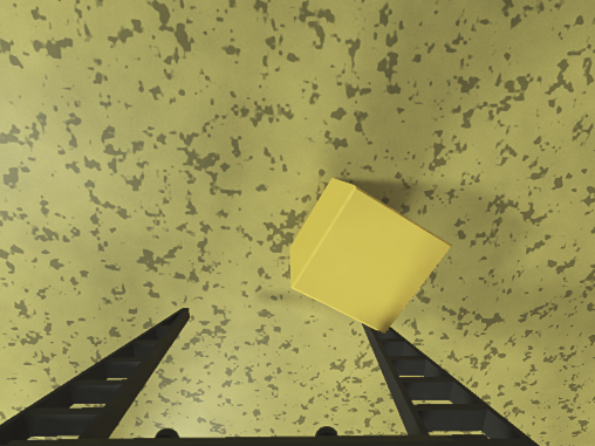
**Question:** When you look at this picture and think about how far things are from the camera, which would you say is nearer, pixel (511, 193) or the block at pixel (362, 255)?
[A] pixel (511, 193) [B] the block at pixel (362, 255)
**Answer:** B

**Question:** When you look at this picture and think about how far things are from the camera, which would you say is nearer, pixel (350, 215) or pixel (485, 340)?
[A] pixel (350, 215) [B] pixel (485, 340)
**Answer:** A

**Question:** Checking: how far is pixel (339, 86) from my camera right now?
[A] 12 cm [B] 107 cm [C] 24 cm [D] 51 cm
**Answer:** A

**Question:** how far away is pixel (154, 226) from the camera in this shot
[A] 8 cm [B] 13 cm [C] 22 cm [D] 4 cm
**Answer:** B

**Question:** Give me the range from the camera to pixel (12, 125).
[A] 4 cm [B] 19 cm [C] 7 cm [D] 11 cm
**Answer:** D

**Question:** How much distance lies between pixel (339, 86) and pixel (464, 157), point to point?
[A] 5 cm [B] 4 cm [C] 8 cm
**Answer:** C

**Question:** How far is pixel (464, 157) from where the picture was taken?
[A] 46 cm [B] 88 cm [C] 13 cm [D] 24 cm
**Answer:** C

